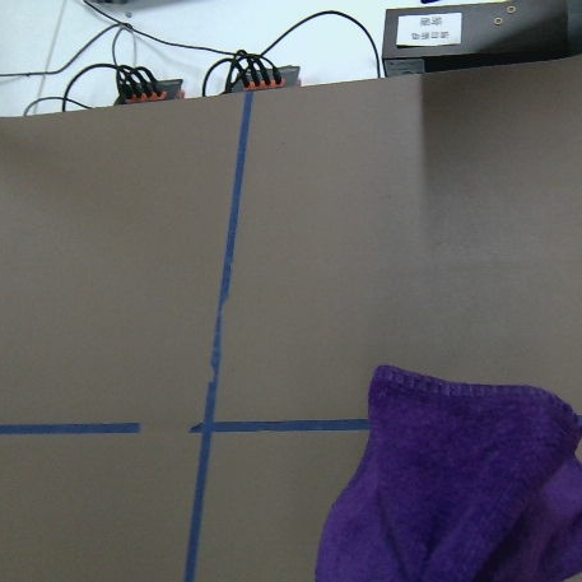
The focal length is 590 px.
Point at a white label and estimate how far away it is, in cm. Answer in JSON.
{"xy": [419, 31], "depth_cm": 74.6}
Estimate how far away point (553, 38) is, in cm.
70.7
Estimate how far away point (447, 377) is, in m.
0.556
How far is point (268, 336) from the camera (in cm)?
59.8
